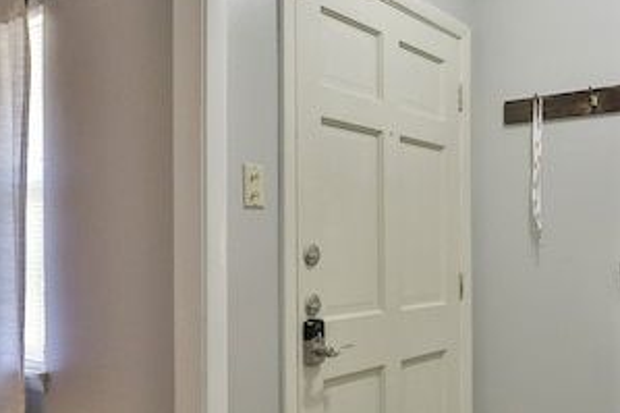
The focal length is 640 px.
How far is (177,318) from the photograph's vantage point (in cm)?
168

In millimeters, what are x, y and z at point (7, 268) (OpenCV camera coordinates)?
(-1059, 229, 2432)

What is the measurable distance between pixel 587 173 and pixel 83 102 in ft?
5.84

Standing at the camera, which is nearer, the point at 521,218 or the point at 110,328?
the point at 110,328

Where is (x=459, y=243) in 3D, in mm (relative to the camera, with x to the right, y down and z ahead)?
(604, 150, 2515)

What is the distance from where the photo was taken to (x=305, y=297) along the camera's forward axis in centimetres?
188

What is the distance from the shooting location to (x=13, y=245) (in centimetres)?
243

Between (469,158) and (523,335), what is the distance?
74 centimetres

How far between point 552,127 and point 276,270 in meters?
1.27

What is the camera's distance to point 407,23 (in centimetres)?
232

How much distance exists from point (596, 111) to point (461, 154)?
1.75 ft

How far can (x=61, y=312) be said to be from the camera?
90.5 inches

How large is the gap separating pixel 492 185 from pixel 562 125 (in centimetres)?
36

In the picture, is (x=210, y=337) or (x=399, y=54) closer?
(x=210, y=337)

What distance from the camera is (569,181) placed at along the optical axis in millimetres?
2341

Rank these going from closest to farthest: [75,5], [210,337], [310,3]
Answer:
[210,337]
[310,3]
[75,5]

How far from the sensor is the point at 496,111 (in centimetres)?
257

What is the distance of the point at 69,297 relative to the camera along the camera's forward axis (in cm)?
227

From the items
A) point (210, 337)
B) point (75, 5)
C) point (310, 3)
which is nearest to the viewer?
point (210, 337)

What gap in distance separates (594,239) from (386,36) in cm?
105

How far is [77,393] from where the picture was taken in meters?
2.21

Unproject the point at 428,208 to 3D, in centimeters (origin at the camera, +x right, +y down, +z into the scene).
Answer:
(45, 1, 237)

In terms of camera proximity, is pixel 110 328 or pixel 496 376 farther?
pixel 496 376
